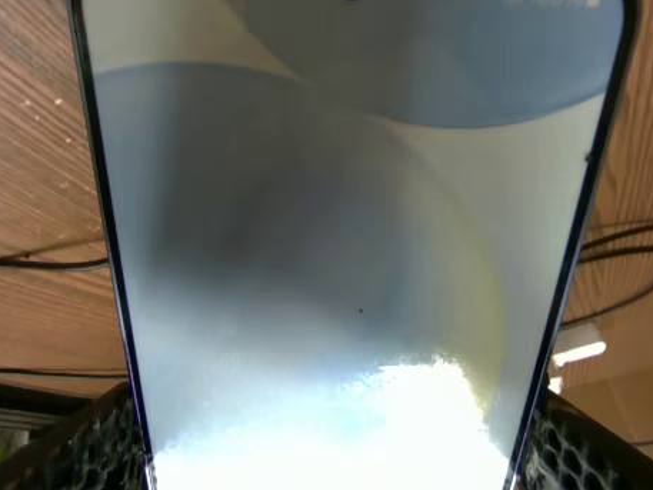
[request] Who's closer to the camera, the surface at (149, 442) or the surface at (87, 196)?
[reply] the surface at (149, 442)
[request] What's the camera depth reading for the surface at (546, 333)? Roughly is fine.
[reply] 8 cm
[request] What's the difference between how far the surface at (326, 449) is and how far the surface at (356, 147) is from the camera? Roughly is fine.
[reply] 2 cm
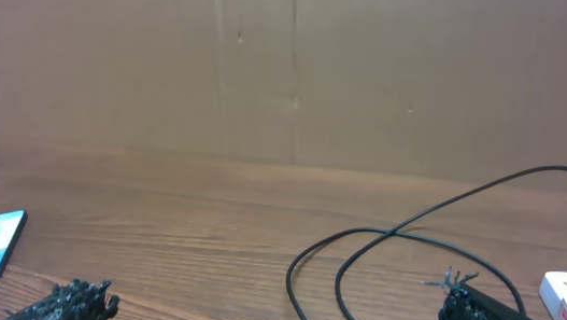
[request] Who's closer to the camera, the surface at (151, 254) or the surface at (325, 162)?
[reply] the surface at (151, 254)
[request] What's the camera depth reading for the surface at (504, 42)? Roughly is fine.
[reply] 50 cm
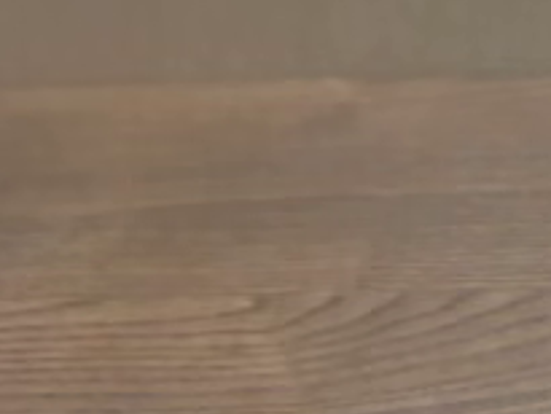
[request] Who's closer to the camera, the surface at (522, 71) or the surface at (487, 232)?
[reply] the surface at (487, 232)
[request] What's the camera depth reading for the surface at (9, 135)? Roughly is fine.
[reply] 60 cm
